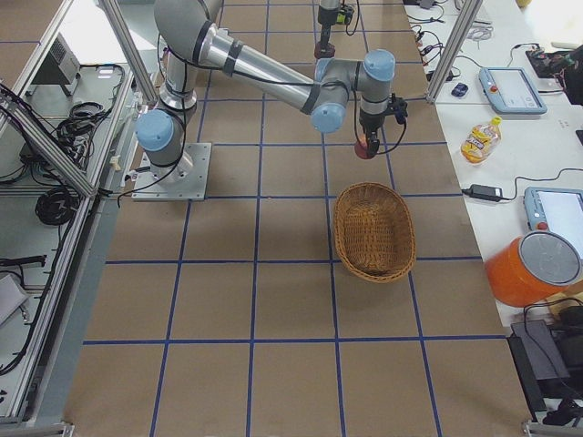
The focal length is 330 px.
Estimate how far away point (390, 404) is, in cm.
86.9
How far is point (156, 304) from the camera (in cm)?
100.0
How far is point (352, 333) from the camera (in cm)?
95.5
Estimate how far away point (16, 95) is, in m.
1.438
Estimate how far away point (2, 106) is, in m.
1.371
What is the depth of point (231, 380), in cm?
90.0
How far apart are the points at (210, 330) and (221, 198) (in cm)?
44.7
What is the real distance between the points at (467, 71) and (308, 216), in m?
1.166
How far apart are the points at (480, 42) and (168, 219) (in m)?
1.773
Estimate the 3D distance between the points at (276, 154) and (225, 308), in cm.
59.9
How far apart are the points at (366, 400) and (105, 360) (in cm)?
71.8
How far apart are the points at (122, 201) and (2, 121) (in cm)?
69.3
